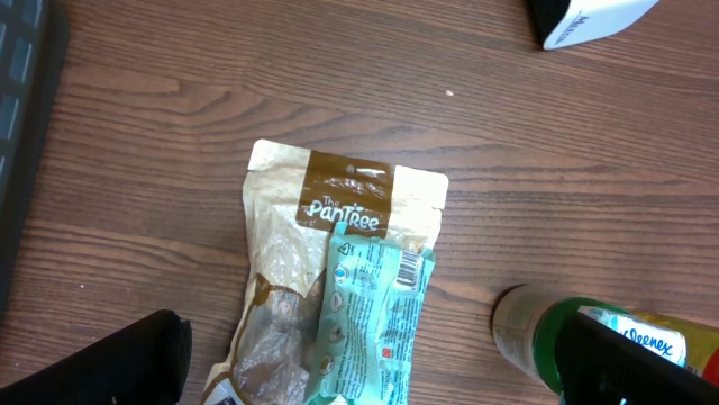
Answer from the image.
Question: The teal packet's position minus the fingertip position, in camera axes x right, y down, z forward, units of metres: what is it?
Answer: (0.012, 0.014, 0.154)

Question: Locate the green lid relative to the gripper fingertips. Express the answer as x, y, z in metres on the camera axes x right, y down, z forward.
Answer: (0.116, 0.041, 0.129)

